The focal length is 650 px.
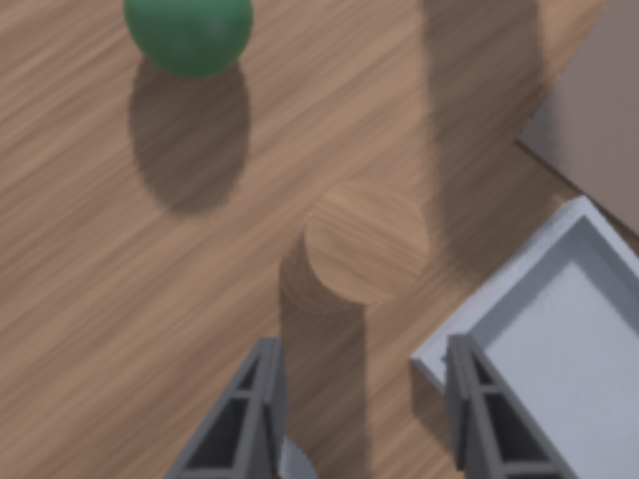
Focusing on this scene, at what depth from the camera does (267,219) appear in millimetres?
263

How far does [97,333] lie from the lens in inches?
9.77

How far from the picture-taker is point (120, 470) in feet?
0.79

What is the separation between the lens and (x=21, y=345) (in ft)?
0.80

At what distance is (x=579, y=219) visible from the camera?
0.892ft

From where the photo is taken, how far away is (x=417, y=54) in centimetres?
28.3

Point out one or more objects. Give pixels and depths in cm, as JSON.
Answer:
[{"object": "ball", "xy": [188, 8], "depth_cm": 22.6}, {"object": "tray", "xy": [612, 376], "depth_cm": 27.1}]
